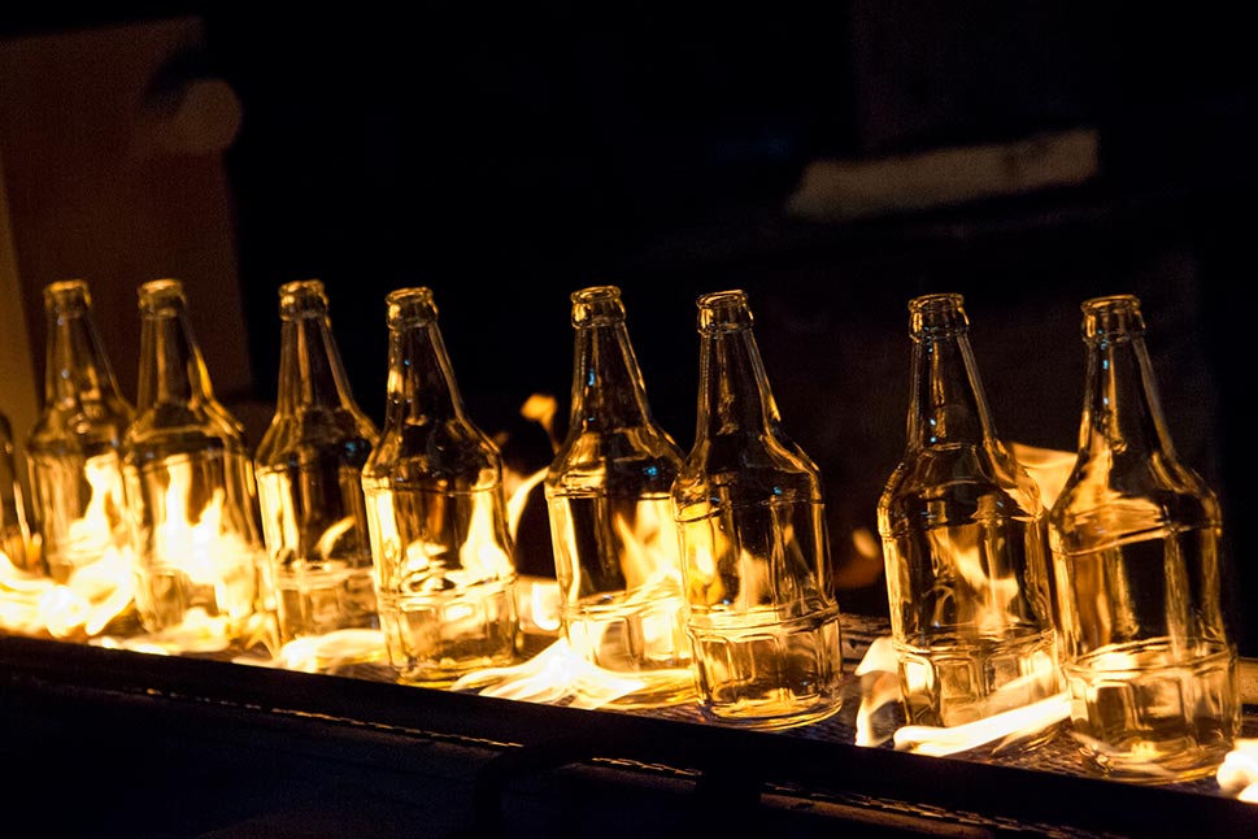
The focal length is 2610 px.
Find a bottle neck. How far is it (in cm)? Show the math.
Position in the image: (1122, 400)
Endpoints: (1113, 333), (1130, 456)
Apparent size = √((1130 - 1113)² + (456 - 333)²) = 124 px
Physical size ≈ 6.1 cm
Distance = focal length · physical size / apparent size = 2610 · 6.1 / 124 = 128.4 cm
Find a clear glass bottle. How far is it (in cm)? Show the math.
Position in the image: (1139, 576)
Endpoints: (1108, 299), (1162, 778)
Apparent size = √((1162 - 1108)² + (778 - 299)²) = 482 px
Physical size ≈ 23.8 cm
Distance = focal length · physical size / apparent size = 2610 · 23.8 / 482 = 128.9 cm
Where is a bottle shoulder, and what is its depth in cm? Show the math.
Position in the image: (1132, 498)
Endpoints: (1056, 501), (1217, 496)
Apparent size = √((1217 - 1056)² + (501 - 496)²) = 161 px
Physical size ≈ 8.0 cm
Distance = focal length · physical size / apparent size = 2610 · 8.0 / 161 = 129.7 cm
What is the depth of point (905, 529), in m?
1.360
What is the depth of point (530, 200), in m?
1.762
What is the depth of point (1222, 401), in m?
1.475
